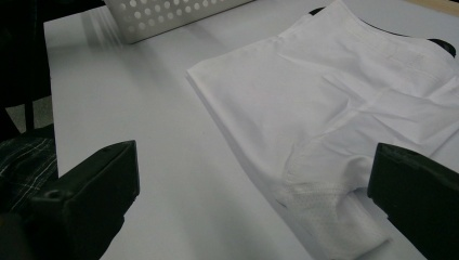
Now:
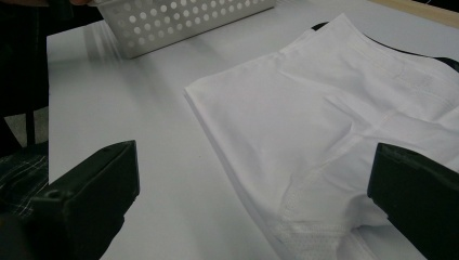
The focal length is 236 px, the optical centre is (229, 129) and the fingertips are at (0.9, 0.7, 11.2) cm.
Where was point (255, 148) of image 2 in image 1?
[257, 124]
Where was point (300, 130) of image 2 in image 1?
[300, 106]
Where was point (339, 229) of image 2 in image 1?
[338, 187]
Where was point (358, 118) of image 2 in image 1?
[354, 95]
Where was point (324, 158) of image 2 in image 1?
[323, 130]
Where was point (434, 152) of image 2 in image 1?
[424, 123]
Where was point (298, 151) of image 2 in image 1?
[298, 124]
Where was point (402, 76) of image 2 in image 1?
[395, 56]
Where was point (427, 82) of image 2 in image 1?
[418, 62]
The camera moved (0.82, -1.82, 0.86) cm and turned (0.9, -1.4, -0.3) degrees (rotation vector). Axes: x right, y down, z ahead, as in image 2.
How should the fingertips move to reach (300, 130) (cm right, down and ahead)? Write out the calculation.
Match in image 1: (300, 106)
Lens distortion: small
Without the rotation = (300, 106) rotated by (-0.9, 1.4, 0.3) degrees = (306, 110)
Parallax in y = 110 − 130 = -20 px
Pixels from centre = 110 − 129 = -19 px
Depth = (focal length × move down − pixels from centre × move ahead) ÷ parallax = (236 × (-1.82) − (-19) × 0.86) ÷ (-20) = (-429.52 − (-16.34)) ÷ (-20) = -413.18 ÷ (-20) = 20.7 cm
Right of the camera = (x − centre x) × depth ÷ focal length = (300 − 229) × 20.7 ÷ 236 = 6.2 cm
Down from the camera = (y − centre y) × depth ÷ focal length = (130 − 129) × 20.7 ÷ 236 = 0.1 cm
Offset = (right, down, depth) − fingertips = (6.2, 0.1, 20.7) − (0.9, 0.7, 11.2) = (5.3, -0.6, 9.5) cm
Between the fingers? no
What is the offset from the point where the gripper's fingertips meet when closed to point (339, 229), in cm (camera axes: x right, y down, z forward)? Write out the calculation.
Match in image 1: (338, 187)
Lens distortion: small
Without the rotation = (338, 187) rotated by (-0.9, 1.4, 0.3) degrees = (345, 192)
Parallax in y = 192 − 229 = -37 px
Pixels from centre = 192 − 129 = 63 px
Depth = (focal length × move down − pixels from centre × move ahead) ÷ parallax = (236 × (-1.82) − 63 × 0.86) ÷ (-37) = (-429.52 − 54.18) ÷ (-37) = -483.7 ÷ (-37) = 13.1 cm
Right of the camera = (x − centre x) × depth ÷ focal length = (339 − 229) × 13.1 ÷ 236 = 6.1 cm
Down from the camera = (y − centre y) × depth ÷ focal length = (229 − 129) × 13.1 ÷ 236 = 5.6 cm
Offset = (right, down, depth) − fingertips = (6.1, 5.6, 13.1) − (0.9, 0.7, 11.2) = (5.2, 4.9, 1.9) cm
Between the fingers? no
